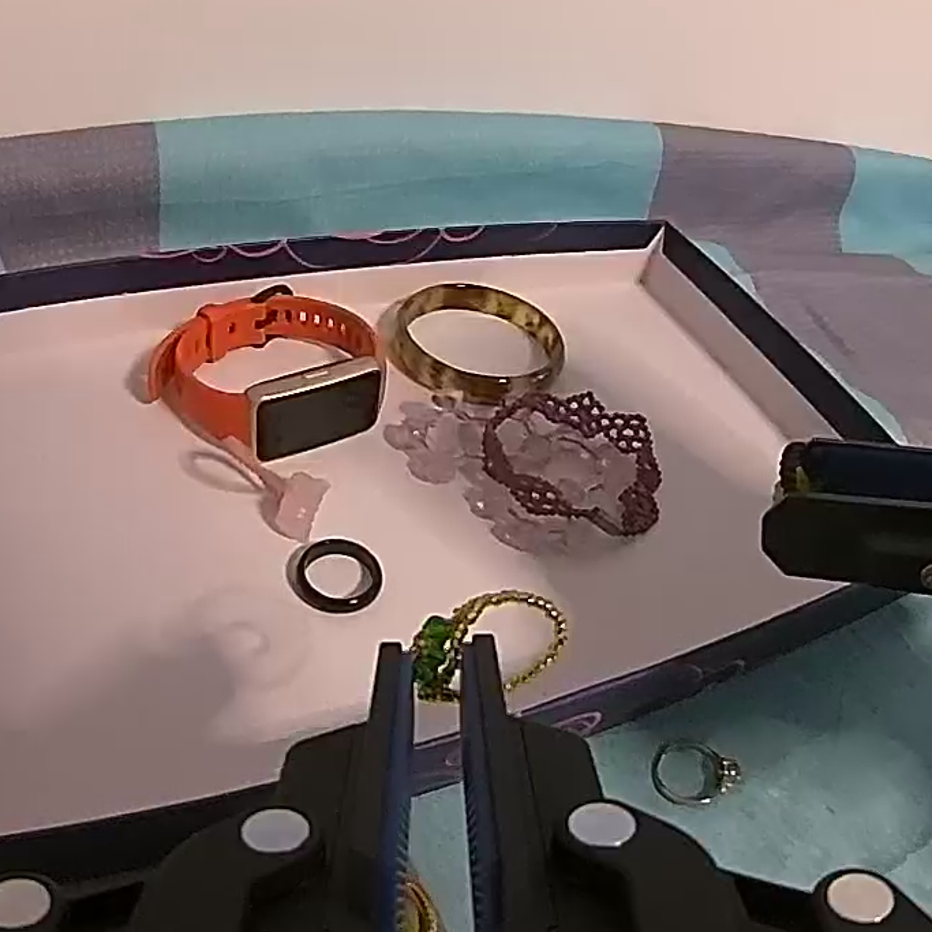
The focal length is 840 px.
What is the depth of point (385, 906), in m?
0.07
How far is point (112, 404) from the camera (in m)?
0.25
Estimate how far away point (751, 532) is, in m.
0.26
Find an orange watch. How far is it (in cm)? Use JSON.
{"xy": [281, 416], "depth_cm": 23.6}
